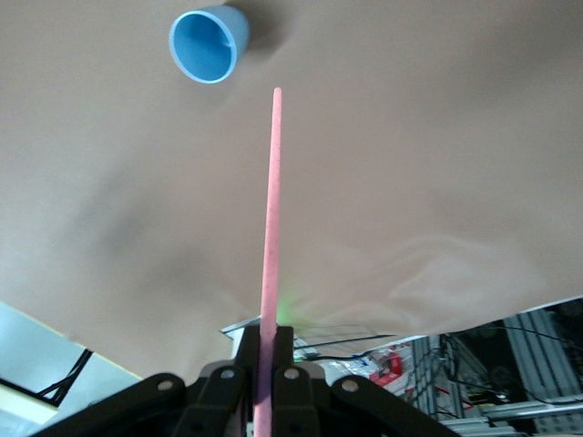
Of the point at (x=245, y=352) and the point at (x=52, y=16), the lower depth value goes to the point at (x=245, y=352).
The distance separating the point at (x=52, y=16) and the point at (x=350, y=279) is roughly 28 inches.
Behind the point at (x=464, y=150), at a greater camera distance, sits the point at (x=141, y=346), by 26 inches.
distance from the point at (x=24, y=96) to the point at (x=250, y=248) is roughly 20 inches
The distance from the camera to the point at (x=250, y=248) is 30 inches.
